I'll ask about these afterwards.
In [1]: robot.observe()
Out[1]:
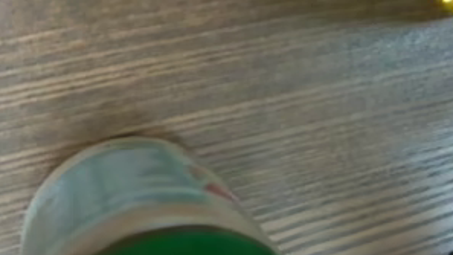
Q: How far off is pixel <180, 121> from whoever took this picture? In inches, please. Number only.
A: 6.3
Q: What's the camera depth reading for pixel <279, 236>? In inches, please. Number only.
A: 7.3
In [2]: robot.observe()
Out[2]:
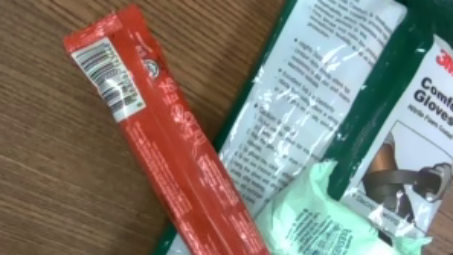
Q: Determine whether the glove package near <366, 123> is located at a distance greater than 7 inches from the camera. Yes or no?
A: Yes.
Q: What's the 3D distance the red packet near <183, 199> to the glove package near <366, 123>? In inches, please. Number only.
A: 3.9
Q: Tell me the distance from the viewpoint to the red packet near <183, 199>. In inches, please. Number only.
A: 7.5
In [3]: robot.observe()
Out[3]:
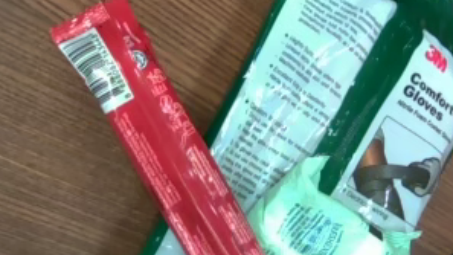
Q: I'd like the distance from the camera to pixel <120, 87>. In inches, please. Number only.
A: 7.3
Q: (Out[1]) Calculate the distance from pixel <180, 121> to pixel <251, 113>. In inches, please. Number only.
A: 1.0
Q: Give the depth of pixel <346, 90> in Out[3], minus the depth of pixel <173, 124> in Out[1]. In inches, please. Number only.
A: 2.9
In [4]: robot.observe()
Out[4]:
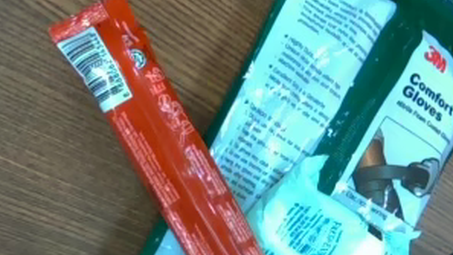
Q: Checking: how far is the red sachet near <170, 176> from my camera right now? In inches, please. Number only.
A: 7.5
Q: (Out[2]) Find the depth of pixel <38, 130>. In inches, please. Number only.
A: 7.4
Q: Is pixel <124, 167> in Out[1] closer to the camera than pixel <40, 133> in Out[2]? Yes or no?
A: Yes.
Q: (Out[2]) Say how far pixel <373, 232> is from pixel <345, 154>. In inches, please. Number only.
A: 1.7
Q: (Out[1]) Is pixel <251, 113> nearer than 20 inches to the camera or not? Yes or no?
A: Yes.
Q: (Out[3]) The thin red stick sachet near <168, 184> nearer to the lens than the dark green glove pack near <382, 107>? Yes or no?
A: Yes.
